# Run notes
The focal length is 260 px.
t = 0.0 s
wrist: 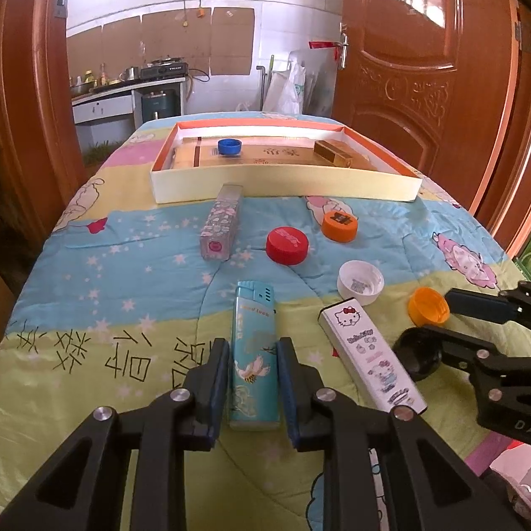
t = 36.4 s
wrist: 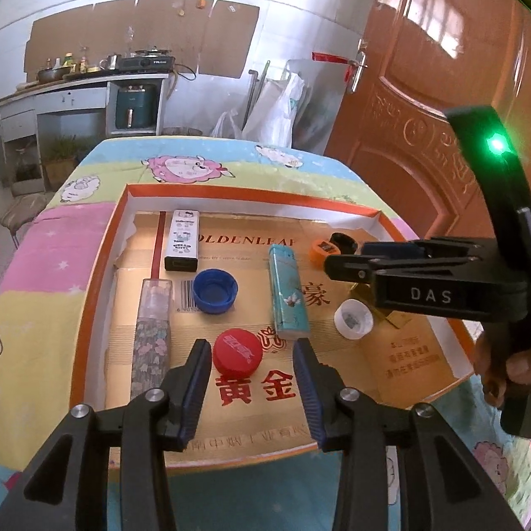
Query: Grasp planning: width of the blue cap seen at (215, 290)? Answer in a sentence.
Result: The width across the blue cap seen at (215, 290) works out to 3.0 centimeters.
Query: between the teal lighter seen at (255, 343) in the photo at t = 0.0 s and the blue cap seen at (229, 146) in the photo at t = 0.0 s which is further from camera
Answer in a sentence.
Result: Given the teal lighter seen at (255, 343) in the photo at t = 0.0 s and the blue cap seen at (229, 146) in the photo at t = 0.0 s, the farther one from the lens is the blue cap.
